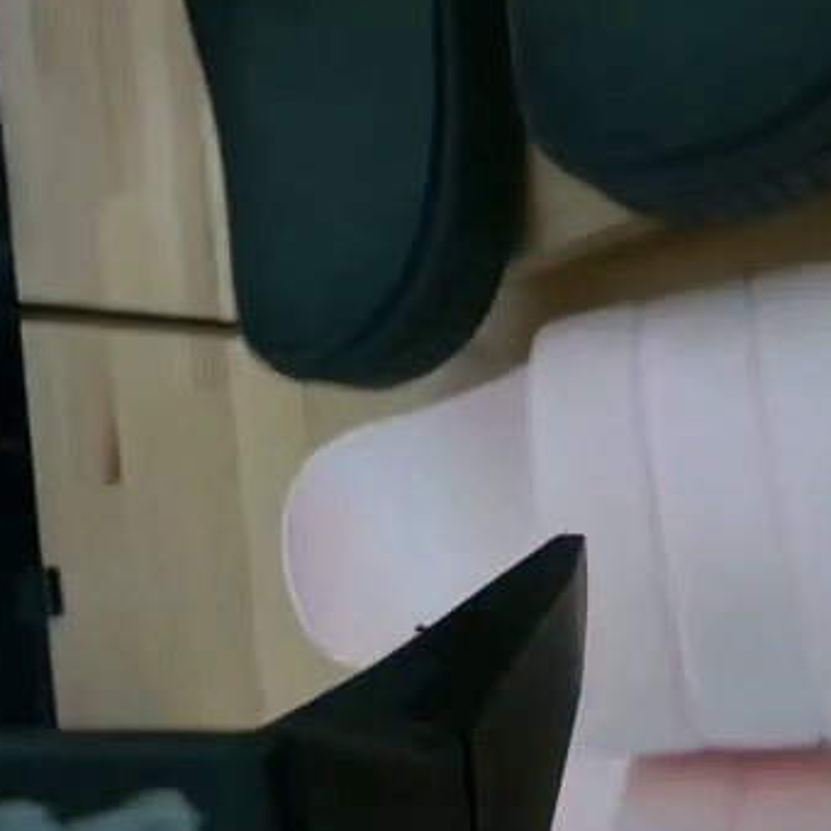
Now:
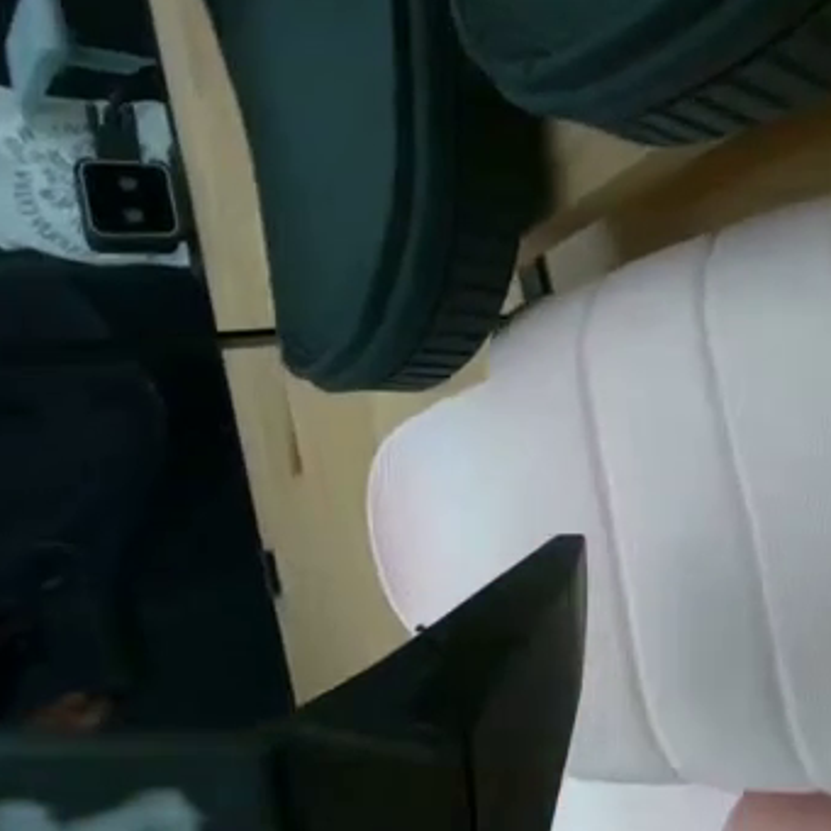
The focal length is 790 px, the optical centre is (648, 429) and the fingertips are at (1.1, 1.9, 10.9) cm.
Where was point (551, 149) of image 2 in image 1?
[535, 200]
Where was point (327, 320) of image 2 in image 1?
[320, 315]
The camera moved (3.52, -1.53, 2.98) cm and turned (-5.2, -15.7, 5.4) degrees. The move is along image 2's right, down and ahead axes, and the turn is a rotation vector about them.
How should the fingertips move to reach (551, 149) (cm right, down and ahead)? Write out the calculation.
Same point in image 1: (535, 200)
Lens distortion: small
Corrected for the turn = (535, 200) rotated by (5.2, 15.7, -5.4) degrees = (727, 123)
Parallax in x = 727 - 551 = 176 px
Pixels from centre = 727 - 648 = 79 px
Depth = (focal length × move right - pixels from centre × move ahead) / parallax = (790 × 3.52 - 79 × 2.98) / 176 = (2780.8 - 235.42) / 176 = 2545.38 / 176 = 14.5 cm
Right of the camera = (x - centre x) × depth / focal length = (551 - 648) × 14.5 / 790 = -1.8 cm
Down from the camera = (y - centre y) × depth / focal length = (149 - 429) × 14.5 / 790 = -5.1 cm
From the fingertips = (right, down, depth) - fingertips = (-1.8, -5.1, 14.5) - (1.1, 1.9, 10.9) = (-2.9, -7.0, 3.6) cm
Is that point where the fingertips would close? no
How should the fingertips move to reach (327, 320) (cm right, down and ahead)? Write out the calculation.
Same point in image 1: (320, 315)
Lens distortion: small
Corrected for the turn = (320, 315) rotated by (5.2, 15.7, -5.4) degrees = (538, 271)
Parallax in x = 538 - 327 = 211 px
Pixels from centre = 538 - 648 = -110 px
Depth = (focal length × move right - pixels from centre × move ahead) / parallax = (790 × 3.52 - (-110) × 2.98) / 211 = (2780.8 - (-327.8)) / 211 = 3108.6 / 211 = 14.7 cm
Right of the camera = (x - centre x) × depth / focal length = (327 - 648) × 14.7 / 790 = -6.0 cm
Down from the camera = (y - centre y) × depth / focal length = (320 - 429) × 14.7 / 790 = -2.0 cm
From the fingertips = (right, down, depth) - fingertips = (-6.0, -2.0, 14.7) - (1.1, 1.9, 10.9) = (-7.1, -3.9, 3.8) cm
Is that point where the fingertips would close? no
